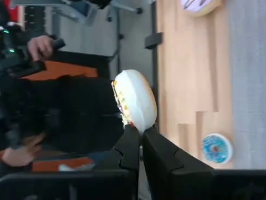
- the tiny donut @ (x=136, y=105) depth estimate: 96mm
- more remote of the surface at (x=81, y=58) and the surface at (x=174, y=24): the surface at (x=81, y=58)
- the surface at (x=120, y=9) or the surface at (x=244, y=131) in front: the surface at (x=244, y=131)
- measured depth of the surface at (x=81, y=182): 34mm
- the surface at (x=131, y=27) depth estimate: 1967mm
- measured distance the surface at (x=131, y=27) to the tiny donut @ (x=136, y=105): 2032mm
- the surface at (x=174, y=24) ↔ the surface at (x=185, y=123) distance: 212mm
- sensor-to-surface at (x=185, y=123) distance: 369mm
